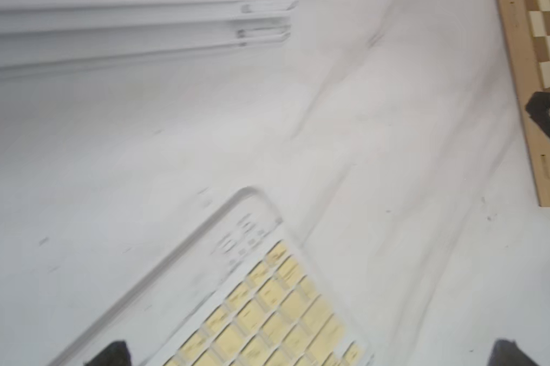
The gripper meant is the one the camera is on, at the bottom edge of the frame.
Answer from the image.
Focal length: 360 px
<question>Which is closer to the gripper's jaws: the tilted yellow keypad @ <246, 346>, or the wooden chessboard @ <544, 26>?</question>
<answer>The tilted yellow keypad.</answer>
